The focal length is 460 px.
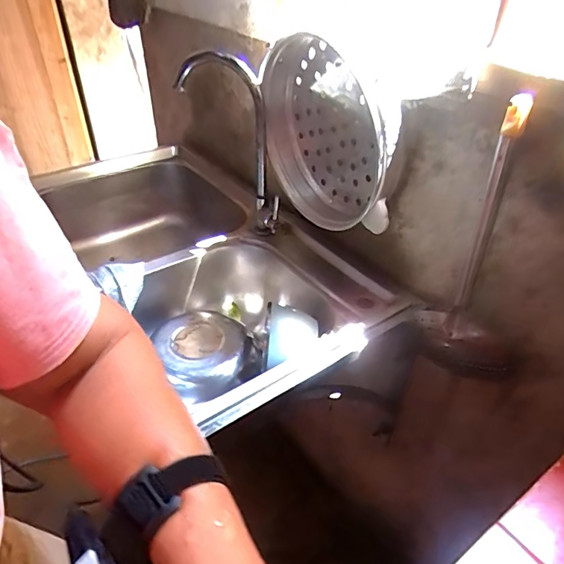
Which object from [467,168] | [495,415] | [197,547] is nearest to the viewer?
[197,547]

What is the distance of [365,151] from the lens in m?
0.672

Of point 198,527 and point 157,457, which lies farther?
point 157,457

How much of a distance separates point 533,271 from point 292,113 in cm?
45.3

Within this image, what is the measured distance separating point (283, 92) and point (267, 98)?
1.12 inches

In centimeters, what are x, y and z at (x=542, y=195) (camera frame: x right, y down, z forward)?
(29.4, -9.7, 52.0)

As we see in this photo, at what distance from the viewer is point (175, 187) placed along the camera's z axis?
1108mm

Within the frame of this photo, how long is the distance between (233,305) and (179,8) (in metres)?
0.620

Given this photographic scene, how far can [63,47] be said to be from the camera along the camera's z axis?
66.14 inches

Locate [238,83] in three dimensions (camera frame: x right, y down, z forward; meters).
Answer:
(-0.083, -0.378, 0.880)

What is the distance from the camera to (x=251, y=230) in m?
0.896

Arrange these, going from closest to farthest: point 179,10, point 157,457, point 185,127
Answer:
point 157,457 < point 179,10 < point 185,127

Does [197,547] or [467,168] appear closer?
[197,547]

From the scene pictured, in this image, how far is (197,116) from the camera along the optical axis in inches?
40.36

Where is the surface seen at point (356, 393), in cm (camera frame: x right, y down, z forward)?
(12.3, 18.3, 75.7)

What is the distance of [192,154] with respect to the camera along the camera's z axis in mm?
1143

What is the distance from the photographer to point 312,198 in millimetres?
779

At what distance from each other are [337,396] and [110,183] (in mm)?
805

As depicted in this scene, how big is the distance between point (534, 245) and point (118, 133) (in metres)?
1.781

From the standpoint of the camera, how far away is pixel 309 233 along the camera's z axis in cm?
84.2

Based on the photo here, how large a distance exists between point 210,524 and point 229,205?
0.829 metres

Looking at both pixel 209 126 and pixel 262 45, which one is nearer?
pixel 262 45

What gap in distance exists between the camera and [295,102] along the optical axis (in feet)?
2.486
